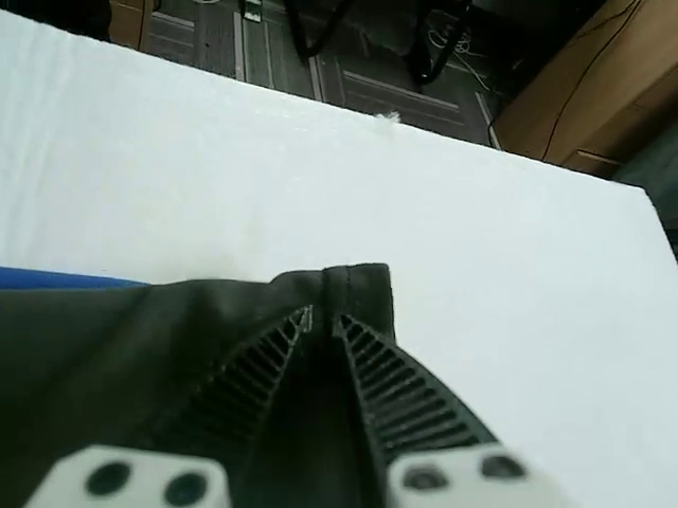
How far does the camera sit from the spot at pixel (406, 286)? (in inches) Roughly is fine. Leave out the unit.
9
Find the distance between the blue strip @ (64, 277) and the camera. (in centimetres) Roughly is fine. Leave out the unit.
15
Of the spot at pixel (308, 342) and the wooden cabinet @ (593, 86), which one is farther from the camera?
wooden cabinet @ (593, 86)
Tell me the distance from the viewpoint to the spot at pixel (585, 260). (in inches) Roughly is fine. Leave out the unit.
11
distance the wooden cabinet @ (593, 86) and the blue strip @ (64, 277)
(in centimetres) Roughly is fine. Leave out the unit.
149
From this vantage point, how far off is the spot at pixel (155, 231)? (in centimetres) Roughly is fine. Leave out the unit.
18
